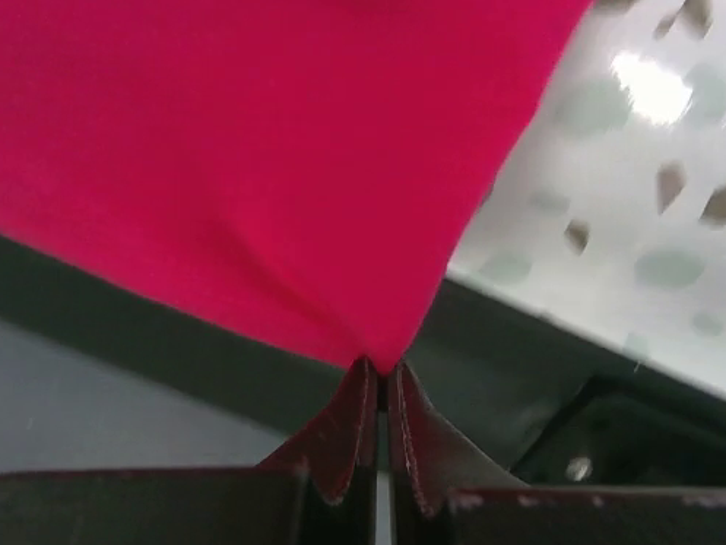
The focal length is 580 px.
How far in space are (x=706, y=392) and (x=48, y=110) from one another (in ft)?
0.729

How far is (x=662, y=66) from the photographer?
13.8cm

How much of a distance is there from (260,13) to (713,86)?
0.110 meters

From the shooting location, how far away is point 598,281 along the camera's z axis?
7.03 inches

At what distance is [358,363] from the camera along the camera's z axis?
13.3 centimetres

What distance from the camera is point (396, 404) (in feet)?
0.345

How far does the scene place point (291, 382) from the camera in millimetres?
233

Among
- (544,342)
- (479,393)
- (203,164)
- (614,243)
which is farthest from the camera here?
(479,393)

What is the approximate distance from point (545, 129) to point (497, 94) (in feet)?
0.084

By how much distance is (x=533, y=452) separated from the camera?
221 mm

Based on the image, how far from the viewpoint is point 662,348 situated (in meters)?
0.189

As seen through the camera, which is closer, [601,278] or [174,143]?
[174,143]

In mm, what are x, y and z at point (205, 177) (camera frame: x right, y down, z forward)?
(-40, -24, 150)

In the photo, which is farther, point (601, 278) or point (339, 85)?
point (601, 278)

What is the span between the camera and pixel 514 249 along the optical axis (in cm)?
17.8

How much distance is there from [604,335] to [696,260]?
3.9 centimetres

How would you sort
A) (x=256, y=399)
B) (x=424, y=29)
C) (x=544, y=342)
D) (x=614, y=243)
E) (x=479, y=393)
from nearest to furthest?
(x=424, y=29) < (x=614, y=243) < (x=544, y=342) < (x=479, y=393) < (x=256, y=399)

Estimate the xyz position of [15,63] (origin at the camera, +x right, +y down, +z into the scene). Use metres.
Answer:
(-0.084, -0.050, 0.143)

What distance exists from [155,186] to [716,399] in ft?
0.651

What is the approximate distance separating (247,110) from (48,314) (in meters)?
0.149

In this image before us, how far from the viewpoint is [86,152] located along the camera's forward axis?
0.149 metres

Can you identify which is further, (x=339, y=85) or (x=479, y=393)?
(x=479, y=393)

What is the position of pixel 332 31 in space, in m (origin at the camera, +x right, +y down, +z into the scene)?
(-0.007, -0.054, 0.132)
